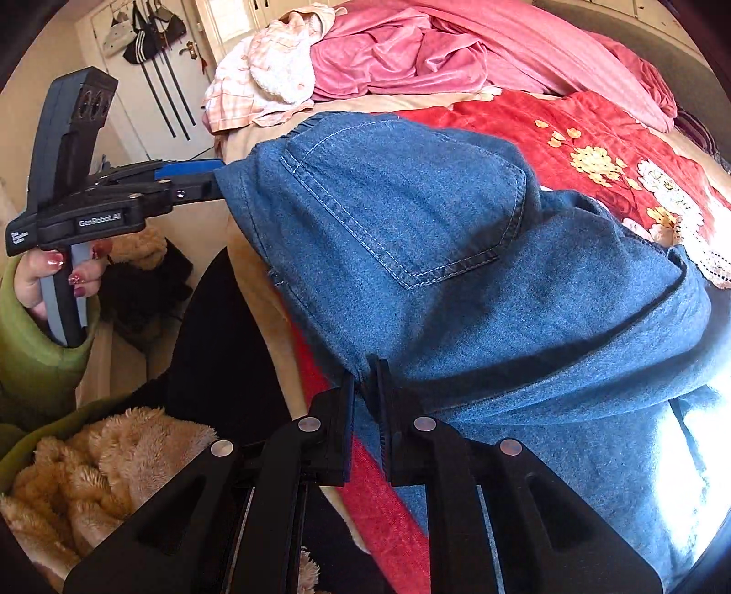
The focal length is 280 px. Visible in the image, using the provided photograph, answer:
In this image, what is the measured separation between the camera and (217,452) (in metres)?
0.062

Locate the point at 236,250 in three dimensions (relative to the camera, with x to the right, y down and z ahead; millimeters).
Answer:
(-104, -41, 212)

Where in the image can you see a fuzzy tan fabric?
[96, 466]

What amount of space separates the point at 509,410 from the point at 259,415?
0.444 feet

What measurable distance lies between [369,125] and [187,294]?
3.088ft

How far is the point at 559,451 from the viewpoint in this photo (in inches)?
3.27

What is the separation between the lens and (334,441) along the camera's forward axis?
74mm

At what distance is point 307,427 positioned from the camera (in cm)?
7.6

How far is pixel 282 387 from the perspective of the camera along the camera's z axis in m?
0.160

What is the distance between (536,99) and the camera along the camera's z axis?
25.3 centimetres

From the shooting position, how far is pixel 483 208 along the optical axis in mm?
122

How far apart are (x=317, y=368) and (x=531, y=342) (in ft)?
0.352

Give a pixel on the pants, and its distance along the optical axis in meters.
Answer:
(434,238), 0.126 meters

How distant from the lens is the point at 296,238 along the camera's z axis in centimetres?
12.6

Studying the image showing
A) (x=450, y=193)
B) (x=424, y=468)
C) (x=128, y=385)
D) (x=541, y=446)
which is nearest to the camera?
(x=424, y=468)

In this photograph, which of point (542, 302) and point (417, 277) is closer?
point (542, 302)

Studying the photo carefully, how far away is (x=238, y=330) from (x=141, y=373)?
816 millimetres

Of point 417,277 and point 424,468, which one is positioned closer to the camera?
point 424,468

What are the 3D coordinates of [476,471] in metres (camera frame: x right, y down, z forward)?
(0.032, 0.048, 0.063)
